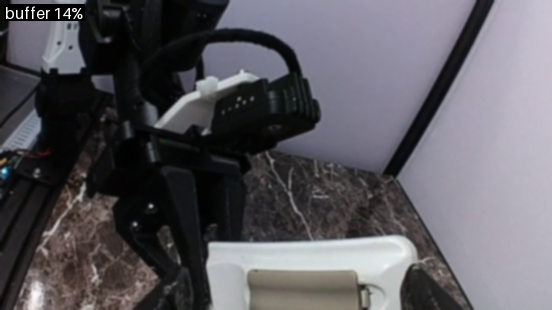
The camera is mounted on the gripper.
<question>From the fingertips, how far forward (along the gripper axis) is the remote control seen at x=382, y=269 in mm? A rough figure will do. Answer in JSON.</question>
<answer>{"answer_mm": 25}</answer>
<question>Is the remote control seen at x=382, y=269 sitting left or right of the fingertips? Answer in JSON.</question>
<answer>{"answer": "right"}</answer>
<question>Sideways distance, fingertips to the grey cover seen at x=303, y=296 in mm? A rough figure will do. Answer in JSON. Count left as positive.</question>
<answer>{"left_mm": -3}</answer>
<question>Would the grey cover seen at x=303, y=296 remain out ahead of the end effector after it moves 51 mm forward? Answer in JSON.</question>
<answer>{"answer": false}</answer>
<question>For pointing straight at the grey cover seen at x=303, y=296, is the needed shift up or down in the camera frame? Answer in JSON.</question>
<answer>{"answer": "down"}</answer>
